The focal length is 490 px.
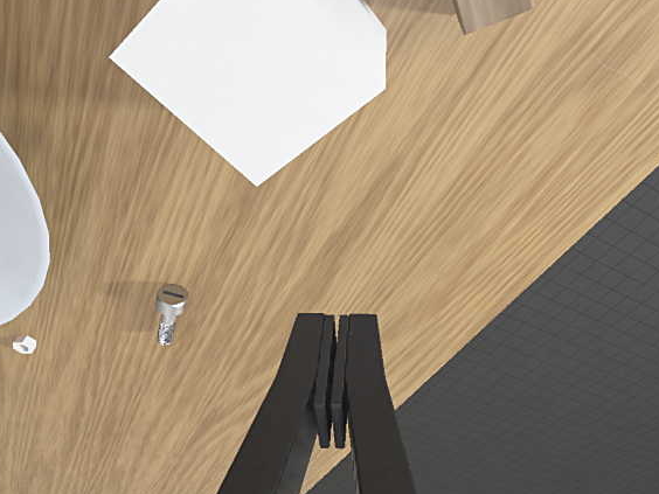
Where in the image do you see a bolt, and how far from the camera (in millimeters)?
(170, 308), 253 millimeters

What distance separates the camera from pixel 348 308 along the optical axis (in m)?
0.264

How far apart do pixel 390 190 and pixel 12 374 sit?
0.274 metres

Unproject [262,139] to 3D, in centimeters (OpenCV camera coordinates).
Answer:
(-1.9, -3.1, 14.3)

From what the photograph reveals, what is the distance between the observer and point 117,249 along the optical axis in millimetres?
250

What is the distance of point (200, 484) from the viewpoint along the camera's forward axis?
420mm

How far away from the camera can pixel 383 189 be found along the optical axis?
211 millimetres

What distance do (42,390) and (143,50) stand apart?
28.9 centimetres

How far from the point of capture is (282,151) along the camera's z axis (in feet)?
0.476

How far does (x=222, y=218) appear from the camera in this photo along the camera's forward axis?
0.231m

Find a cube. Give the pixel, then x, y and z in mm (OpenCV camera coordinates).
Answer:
(259, 55), at (-18, -50, 127)

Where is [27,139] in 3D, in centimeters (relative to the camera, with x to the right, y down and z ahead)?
(-12.2, -4.4, 21.3)

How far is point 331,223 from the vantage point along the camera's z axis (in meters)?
0.227

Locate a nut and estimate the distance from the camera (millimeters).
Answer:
(25, 345), 300 millimeters

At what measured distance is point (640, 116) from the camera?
0.579 feet

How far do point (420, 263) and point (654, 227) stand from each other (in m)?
1.138
